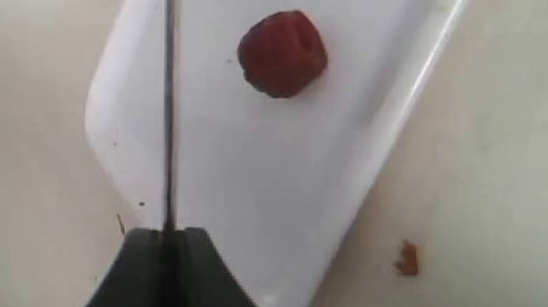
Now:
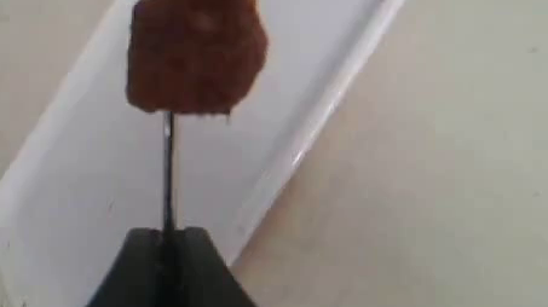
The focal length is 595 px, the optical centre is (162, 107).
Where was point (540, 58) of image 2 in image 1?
out of view
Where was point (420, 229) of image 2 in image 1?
out of view
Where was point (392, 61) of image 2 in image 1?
out of view
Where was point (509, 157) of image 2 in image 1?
out of view
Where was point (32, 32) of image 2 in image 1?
out of view
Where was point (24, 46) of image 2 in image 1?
out of view
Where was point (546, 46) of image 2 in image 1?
out of view
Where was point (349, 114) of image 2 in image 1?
out of view
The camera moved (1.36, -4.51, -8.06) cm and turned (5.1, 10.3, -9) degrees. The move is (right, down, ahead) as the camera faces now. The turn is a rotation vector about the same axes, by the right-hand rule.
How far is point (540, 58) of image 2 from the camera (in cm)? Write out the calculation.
Match in image 1: out of view, so can't triangulate
Estimated depth ≈ 18.3 cm
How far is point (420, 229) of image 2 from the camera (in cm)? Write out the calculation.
Match in image 1: out of view, so can't triangulate
Estimated depth ≈ 18.7 cm
